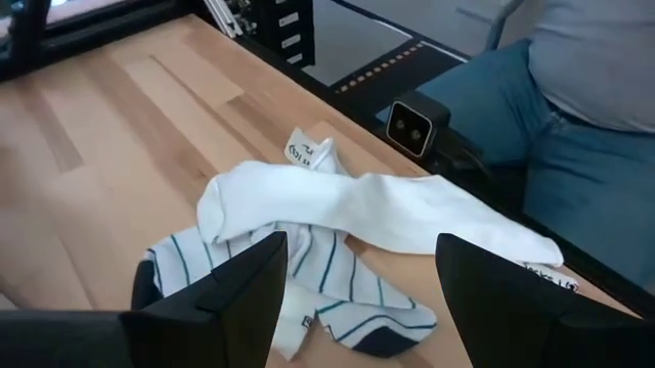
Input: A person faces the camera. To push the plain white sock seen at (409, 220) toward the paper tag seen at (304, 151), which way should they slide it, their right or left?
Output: right
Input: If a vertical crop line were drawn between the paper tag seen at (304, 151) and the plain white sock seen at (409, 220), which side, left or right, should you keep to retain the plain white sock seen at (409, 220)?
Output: right
